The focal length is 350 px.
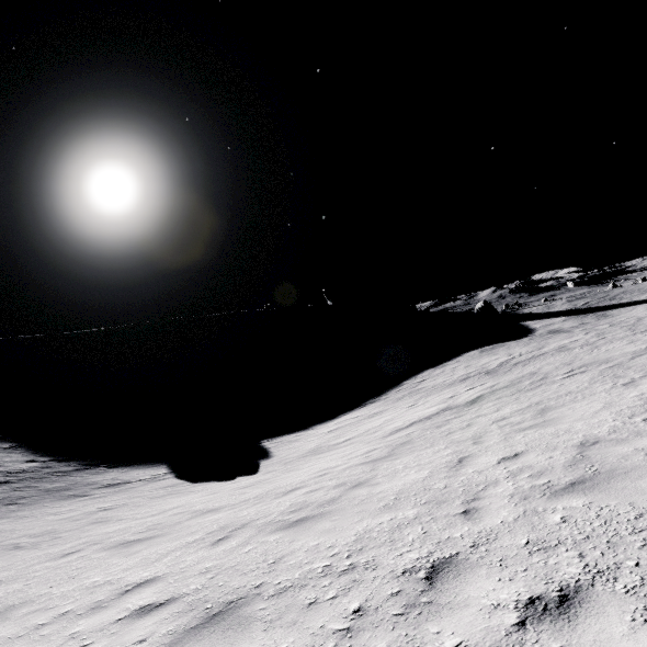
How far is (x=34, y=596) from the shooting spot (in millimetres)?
5519

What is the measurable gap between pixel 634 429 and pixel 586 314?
4892cm

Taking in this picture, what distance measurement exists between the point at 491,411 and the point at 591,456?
7.03m

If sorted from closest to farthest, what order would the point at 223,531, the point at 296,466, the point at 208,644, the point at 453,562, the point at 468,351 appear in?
the point at 208,644
the point at 453,562
the point at 223,531
the point at 296,466
the point at 468,351

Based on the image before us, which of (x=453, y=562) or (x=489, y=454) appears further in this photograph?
(x=489, y=454)

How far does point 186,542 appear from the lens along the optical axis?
6.43 metres

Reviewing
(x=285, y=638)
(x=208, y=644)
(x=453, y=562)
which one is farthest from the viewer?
(x=453, y=562)

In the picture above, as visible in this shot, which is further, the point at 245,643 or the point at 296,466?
the point at 296,466

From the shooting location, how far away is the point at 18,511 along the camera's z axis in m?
13.7

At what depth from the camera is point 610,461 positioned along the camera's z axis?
15.4ft

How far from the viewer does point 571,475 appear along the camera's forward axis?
460 centimetres

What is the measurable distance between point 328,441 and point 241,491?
721 centimetres

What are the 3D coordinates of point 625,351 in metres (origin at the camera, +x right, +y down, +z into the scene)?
(12.68, 1.22, 14.37)

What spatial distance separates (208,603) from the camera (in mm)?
3803

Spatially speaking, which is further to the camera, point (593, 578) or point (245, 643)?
point (245, 643)

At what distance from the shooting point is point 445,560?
3445 mm

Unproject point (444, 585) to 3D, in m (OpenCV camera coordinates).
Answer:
(1.07, 2.31, 3.05)

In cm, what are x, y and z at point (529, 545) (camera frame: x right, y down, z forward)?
(198, 214, 331)

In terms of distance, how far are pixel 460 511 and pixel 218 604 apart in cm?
305

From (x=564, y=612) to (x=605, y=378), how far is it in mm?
10995

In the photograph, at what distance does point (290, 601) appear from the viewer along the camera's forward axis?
3.41 m

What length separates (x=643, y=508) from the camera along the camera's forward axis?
3.36 m

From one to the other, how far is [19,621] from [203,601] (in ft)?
9.49
